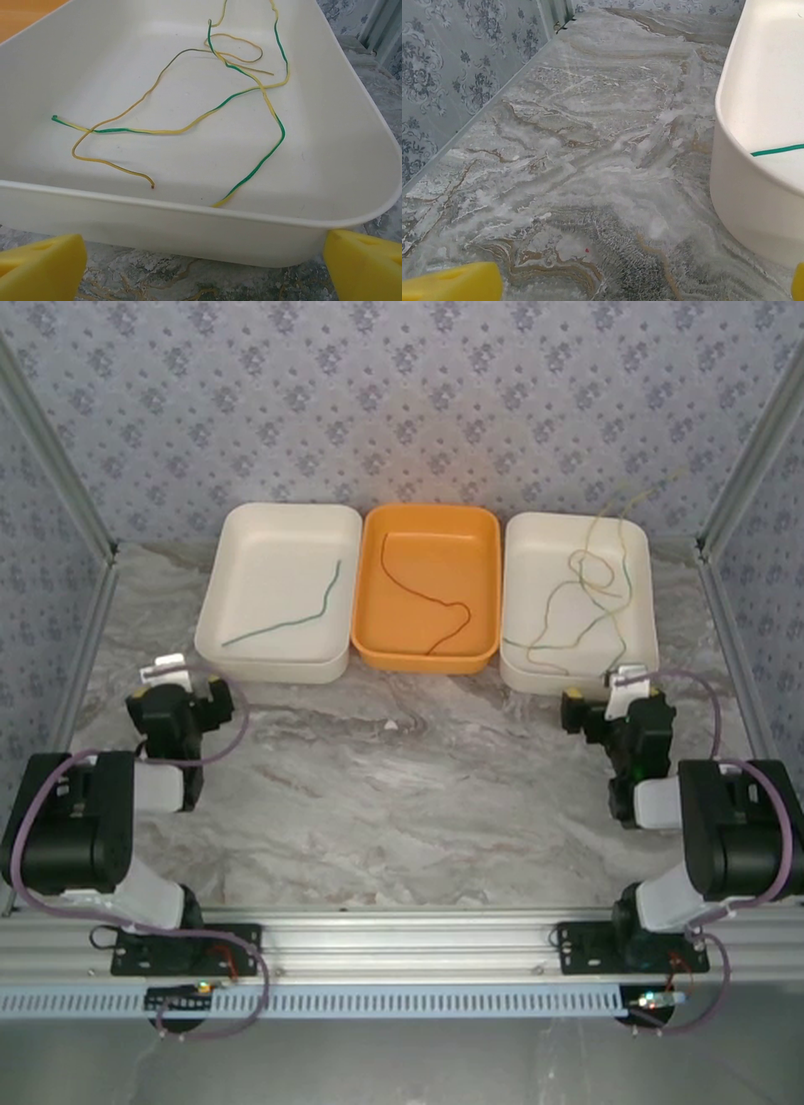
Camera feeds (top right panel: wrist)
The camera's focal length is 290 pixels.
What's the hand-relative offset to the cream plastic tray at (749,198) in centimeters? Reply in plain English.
To touch the cream plastic tray at (749,198), the robot must shift its gripper 4 centimetres to the right, 1 centimetre up and 4 centimetres forward.
